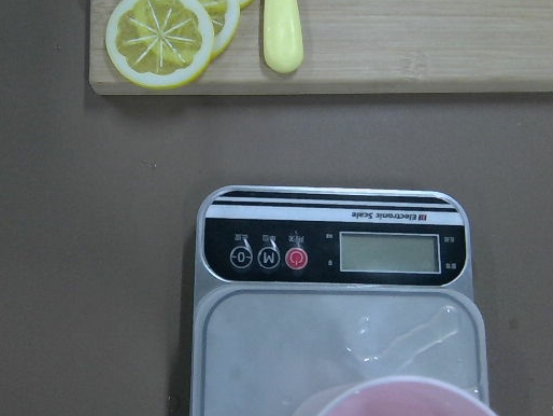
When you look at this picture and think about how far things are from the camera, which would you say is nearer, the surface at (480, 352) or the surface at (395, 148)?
The surface at (480, 352).
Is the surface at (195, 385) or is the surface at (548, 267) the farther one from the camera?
The surface at (548, 267).
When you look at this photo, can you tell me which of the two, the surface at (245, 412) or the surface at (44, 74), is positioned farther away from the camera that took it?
The surface at (44, 74).
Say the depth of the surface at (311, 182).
29.4 cm.
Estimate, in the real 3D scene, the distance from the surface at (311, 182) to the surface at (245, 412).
13.3 cm.
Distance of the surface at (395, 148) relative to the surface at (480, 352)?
12.4 cm.
